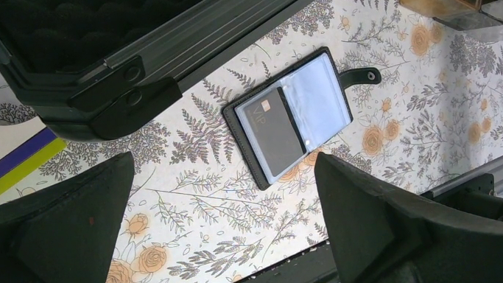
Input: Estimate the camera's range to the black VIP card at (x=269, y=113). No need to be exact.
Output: roughly 34 cm
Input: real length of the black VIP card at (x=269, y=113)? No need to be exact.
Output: roughly 8 cm
